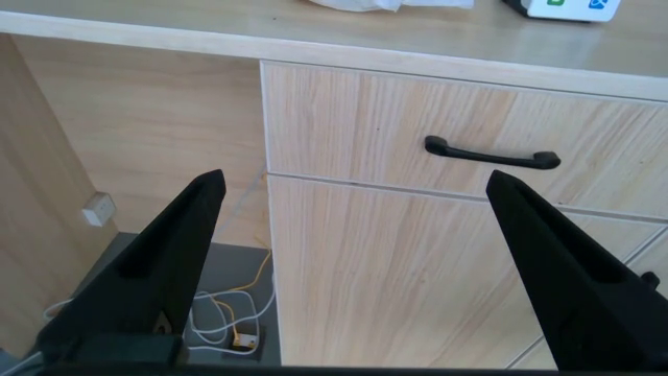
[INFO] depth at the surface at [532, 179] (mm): 355
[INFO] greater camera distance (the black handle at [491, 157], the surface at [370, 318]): surface at [370, 318]
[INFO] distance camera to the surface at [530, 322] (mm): 550
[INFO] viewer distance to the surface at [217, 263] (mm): 1255
